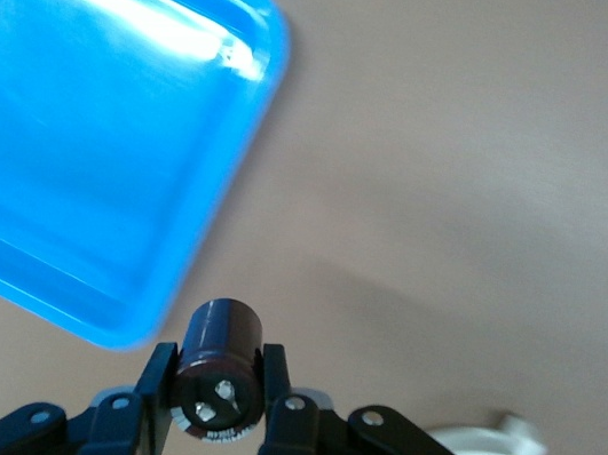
Question: How long is the capacitor, measured along its longest visible side? (Unit: inches)
Answer: ~2.0 inches

Question: what depth is the capacitor at
(Unit: inches)
Answer: ~5.3 inches

Question: Would you say the capacitor is wider than 2.6 inches? (Y/N)
Answer: N

